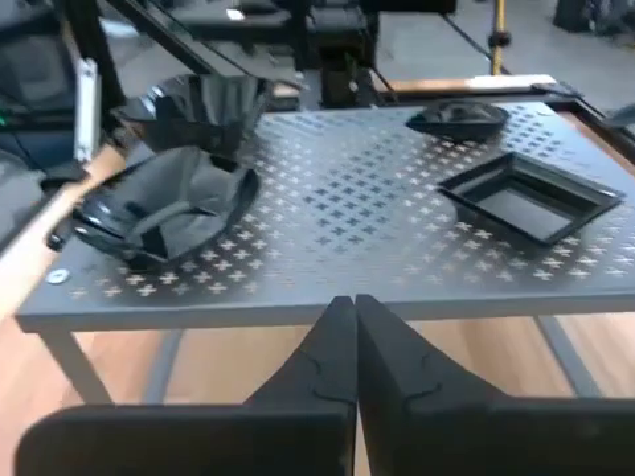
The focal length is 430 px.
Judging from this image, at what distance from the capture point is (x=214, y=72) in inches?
25.82

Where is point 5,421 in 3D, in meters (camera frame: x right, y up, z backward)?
(-0.214, -0.126, -0.288)

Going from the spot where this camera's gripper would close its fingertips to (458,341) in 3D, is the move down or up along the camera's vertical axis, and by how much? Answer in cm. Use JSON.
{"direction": "down", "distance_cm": 5.9}

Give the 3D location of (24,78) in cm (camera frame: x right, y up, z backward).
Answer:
(-52.4, 28.5, -75.7)

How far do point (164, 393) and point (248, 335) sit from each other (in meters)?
0.07

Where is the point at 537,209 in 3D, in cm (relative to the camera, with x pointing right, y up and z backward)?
(10.6, 1.4, -20.7)

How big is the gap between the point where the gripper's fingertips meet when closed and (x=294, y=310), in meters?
0.07

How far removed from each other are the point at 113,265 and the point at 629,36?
489.5 cm

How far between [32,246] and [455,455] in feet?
1.67

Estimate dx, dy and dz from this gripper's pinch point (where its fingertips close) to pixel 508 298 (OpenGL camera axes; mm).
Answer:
(68, -5, -66)

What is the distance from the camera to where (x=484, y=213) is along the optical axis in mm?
201

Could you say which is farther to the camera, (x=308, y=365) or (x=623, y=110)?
(x=623, y=110)

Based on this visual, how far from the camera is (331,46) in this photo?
629 mm

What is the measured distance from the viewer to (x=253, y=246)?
0.679 ft

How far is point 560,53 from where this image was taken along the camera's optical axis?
3.62 meters

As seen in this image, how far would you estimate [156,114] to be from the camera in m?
0.29

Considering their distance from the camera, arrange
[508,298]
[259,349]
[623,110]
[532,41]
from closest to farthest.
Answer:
[508,298], [259,349], [623,110], [532,41]

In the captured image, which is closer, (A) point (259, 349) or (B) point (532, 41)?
(A) point (259, 349)

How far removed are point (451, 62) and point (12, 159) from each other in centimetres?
275.2

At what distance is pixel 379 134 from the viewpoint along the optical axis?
0.30m

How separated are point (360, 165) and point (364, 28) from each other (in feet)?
1.39

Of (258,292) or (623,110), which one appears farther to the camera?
(623,110)

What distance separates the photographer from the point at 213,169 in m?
0.23

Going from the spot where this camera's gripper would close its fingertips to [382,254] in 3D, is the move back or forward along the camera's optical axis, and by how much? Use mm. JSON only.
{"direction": "forward", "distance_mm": 89}

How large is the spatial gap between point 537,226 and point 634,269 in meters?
0.04

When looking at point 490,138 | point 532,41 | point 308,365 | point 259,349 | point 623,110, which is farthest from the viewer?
point 532,41

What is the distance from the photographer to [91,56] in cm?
62.5
